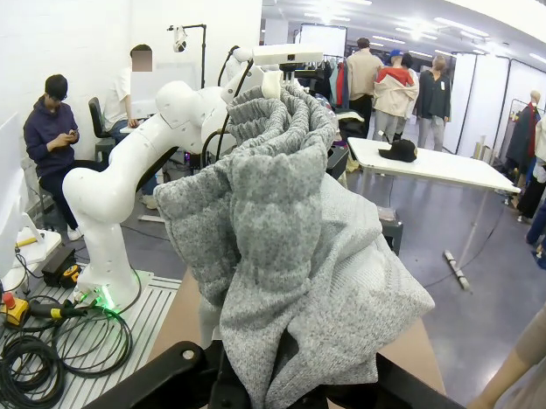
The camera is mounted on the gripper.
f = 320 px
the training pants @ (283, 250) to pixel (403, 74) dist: 396 centimeters.
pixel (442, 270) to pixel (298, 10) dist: 531 centimeters.
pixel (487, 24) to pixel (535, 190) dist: 250 centimeters.
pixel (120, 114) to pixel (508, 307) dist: 349 centimeters.
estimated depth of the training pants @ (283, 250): 11 centimeters.
